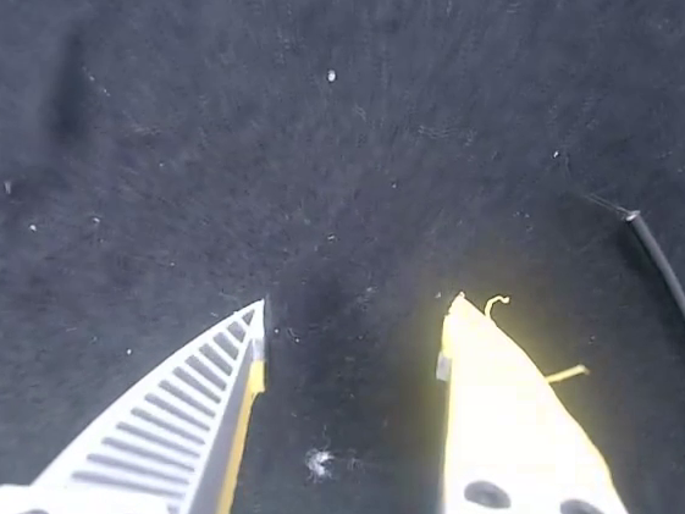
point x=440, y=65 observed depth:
6 inches
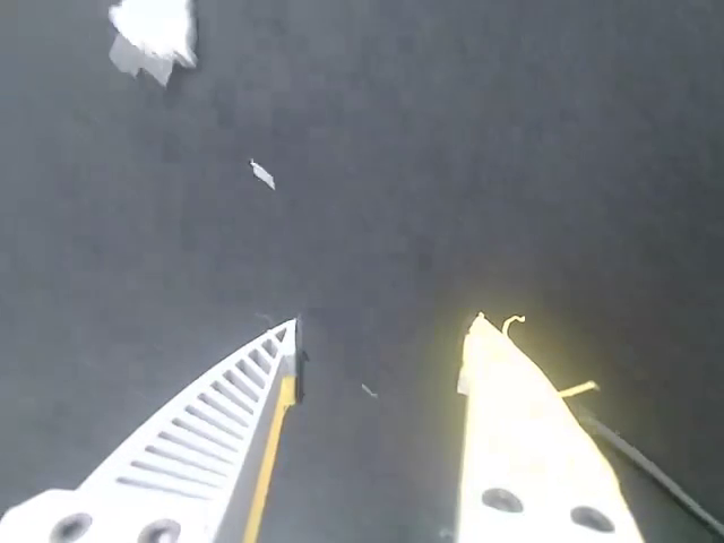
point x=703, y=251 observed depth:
7 inches
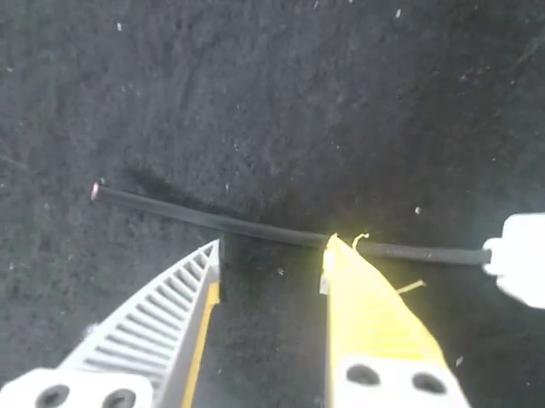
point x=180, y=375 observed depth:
3 inches
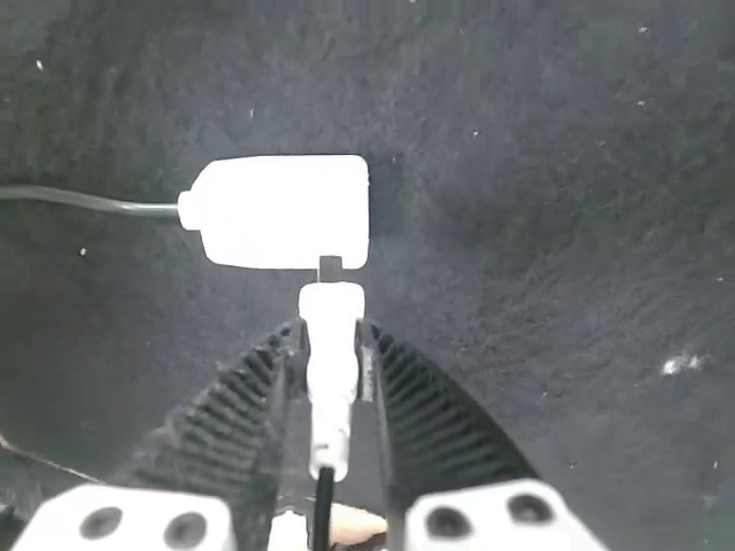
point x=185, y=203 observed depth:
6 inches
